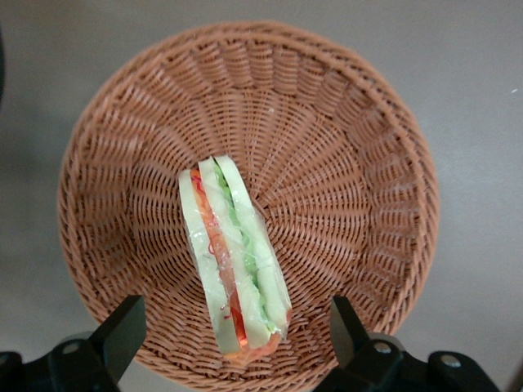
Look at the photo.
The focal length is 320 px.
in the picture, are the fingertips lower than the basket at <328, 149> yes
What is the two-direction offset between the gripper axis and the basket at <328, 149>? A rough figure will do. 7 cm to the right; 8 cm up
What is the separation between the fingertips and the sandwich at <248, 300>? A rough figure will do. 3 cm
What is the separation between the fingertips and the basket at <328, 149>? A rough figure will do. 16 cm
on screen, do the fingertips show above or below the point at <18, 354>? above
